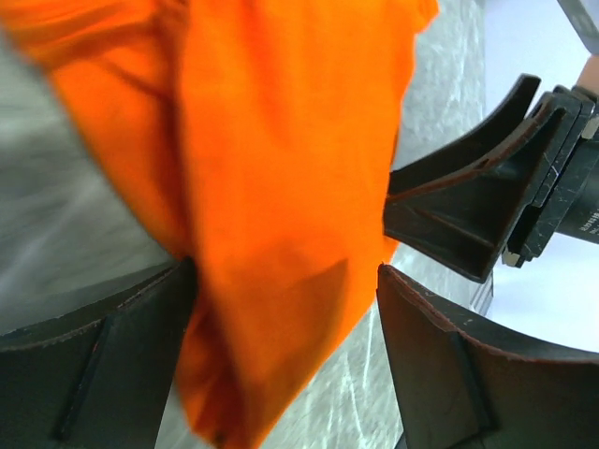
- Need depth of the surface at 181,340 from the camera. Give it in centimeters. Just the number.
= 13.5
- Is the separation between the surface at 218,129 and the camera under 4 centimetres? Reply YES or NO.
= NO.
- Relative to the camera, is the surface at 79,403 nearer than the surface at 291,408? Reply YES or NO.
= YES.
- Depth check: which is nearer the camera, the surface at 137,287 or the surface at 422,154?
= surface at 137,287
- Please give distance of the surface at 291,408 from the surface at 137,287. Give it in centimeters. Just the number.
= 14.5
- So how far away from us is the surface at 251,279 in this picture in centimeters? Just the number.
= 12.9
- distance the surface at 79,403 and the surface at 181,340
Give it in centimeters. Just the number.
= 6.1
